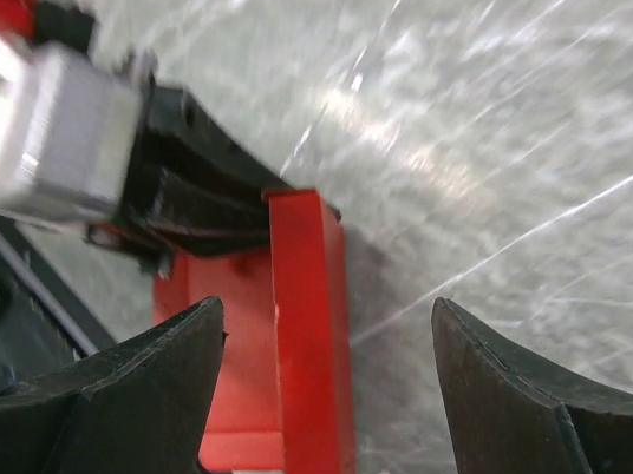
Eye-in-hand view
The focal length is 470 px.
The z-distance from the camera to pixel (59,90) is 121 millimeters.
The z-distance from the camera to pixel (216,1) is 355 millimeters.
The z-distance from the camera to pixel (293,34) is 324 millimeters.
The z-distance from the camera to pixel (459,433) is 108 millimeters.
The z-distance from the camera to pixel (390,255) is 279 millimeters.
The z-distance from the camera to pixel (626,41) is 239 millimeters.
